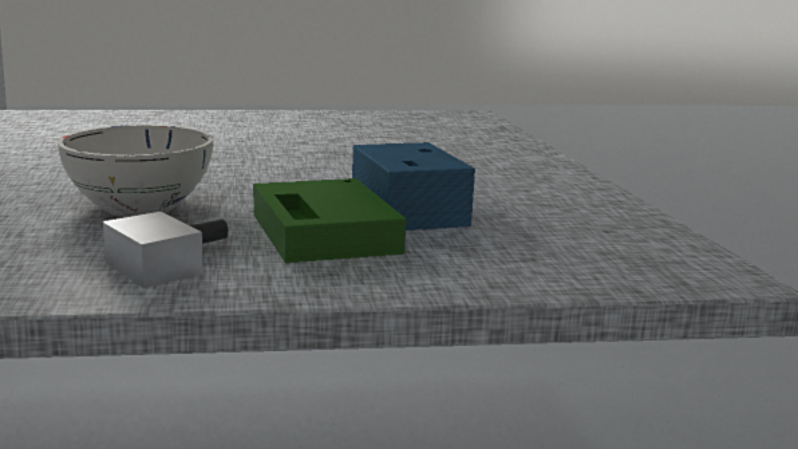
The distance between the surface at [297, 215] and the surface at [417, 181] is 107 mm.
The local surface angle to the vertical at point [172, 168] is 12°.
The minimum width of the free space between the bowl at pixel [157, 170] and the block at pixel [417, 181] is 137 mm.
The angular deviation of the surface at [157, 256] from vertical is 0°.
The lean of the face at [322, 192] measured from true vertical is 90°.
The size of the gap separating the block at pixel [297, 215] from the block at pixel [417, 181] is 6 mm.
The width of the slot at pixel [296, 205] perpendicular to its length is 21 mm.
